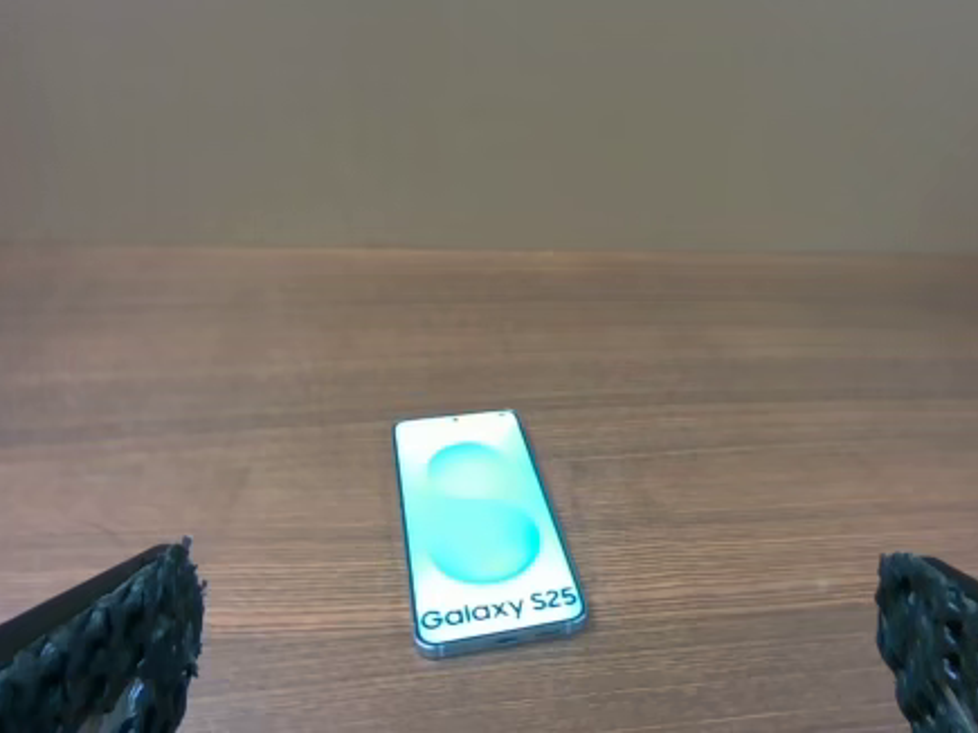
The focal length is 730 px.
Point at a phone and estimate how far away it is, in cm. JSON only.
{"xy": [495, 587], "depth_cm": 30.1}
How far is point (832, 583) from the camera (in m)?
0.33
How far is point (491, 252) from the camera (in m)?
0.61
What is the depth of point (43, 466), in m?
0.35
